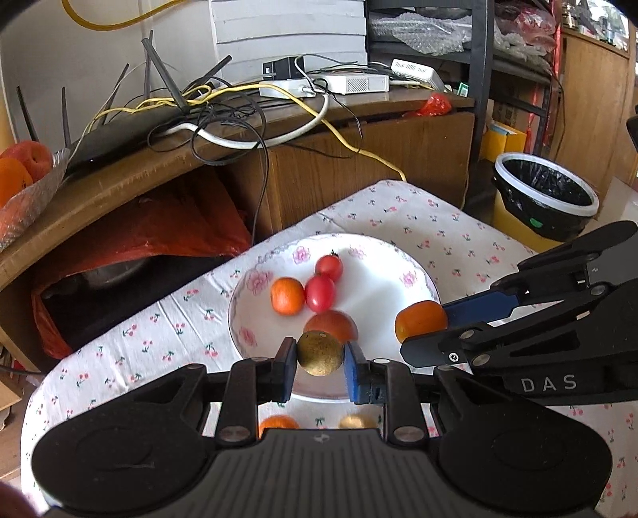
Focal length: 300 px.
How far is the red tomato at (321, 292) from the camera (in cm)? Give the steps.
Actual span ≈ 2.8 cm
Edges: (305, 295), (335, 291)
Span in the image = √((335 − 305)² + (295 − 291)²) = 30 px
Depth = focal length × actual span / span in the image = 300 × 2.8 / 30 = 28.0 cm
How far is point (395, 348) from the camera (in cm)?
24.1
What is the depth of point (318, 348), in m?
0.15
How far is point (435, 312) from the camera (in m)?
0.17
